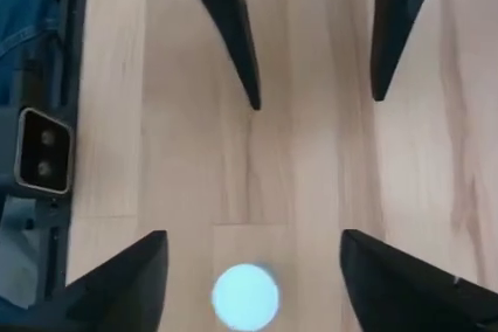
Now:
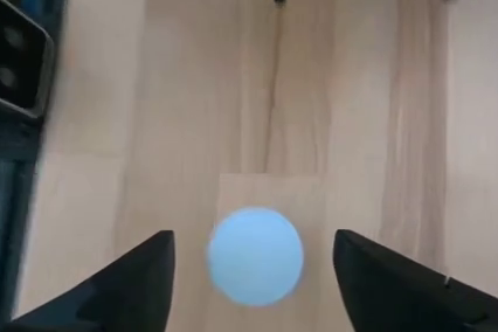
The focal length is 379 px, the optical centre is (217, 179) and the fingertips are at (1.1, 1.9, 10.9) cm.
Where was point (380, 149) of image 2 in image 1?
[333, 198]
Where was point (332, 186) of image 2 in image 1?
[300, 229]
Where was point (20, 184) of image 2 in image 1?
[56, 245]
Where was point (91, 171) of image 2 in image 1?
[113, 231]
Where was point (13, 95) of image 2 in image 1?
[50, 182]
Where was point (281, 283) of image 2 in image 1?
[265, 314]
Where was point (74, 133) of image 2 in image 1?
[95, 201]
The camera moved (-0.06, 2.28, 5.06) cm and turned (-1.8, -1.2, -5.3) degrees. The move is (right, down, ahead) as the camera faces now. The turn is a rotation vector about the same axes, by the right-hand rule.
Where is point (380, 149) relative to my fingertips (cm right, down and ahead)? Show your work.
Match in image 1: (333, 198)
Lens distortion: small
Without the rotation = (333, 198) rotated by (1.8, 1.2, 5.3) degrees = (340, 197)
Disparity in y = 197 − 149 = 48 px
Pixels from centre = 197 − 179 = 18 px
Depth = (focal length × move down − pixels from centre × move ahead) ÷ disparity = (379 × 2.28 − 18 × 5.06) ÷ 48 = (864.12 − 91.08) ÷ 48 = 773.04 ÷ 48 = 16.1 cm
Right of the camera = (x − centre x) × depth ÷ focal length = (380 − 217) × 16.1 ÷ 379 = 6.9 cm
Down from the camera = (y − centre y) × depth ÷ focal length = (149 − 179) × 16.1 ÷ 379 = -1.3 cm
Offset = (right, down, depth) − fingertips = (6.9, -1.3, 16.1) − (1.1, 1.9, 10.9) = (5.8, -3.2, 5.2) cm
Between the fingers? no
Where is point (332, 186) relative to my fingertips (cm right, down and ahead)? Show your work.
Match in image 1: (300, 229)
Lens distortion: small
Without the rotation = (300, 229) rotated by (1.8, 1.2, 5.3) degrees = (304, 225)
Disparity in y = 225 − 186 = 39 px
Pixels from centre = 225 − 179 = 46 px
Depth = (focal length × move down − pixels from centre × move ahead) ÷ disparity = (379 × 2.28 − 46 × 5.06) ÷ 39 = (864.12 − 232.76) ÷ 39 = 631.36 ÷ 39 = 16.2 cm
Right of the camera = (x − centre x) × depth ÷ focal length = (332 − 217) × 16.2 ÷ 379 = 4.9 cm
Down from the camera = (y − centre y) × depth ÷ focal length = (186 − 179) × 16.2 ÷ 379 = 0.3 cm
Offset = (right, down, depth) − fingertips = (4.9, 0.3, 16.2) − (1.1, 1.9, 10.9) = (3.8, -1.6, 5.3) cm
Between the fingers? no
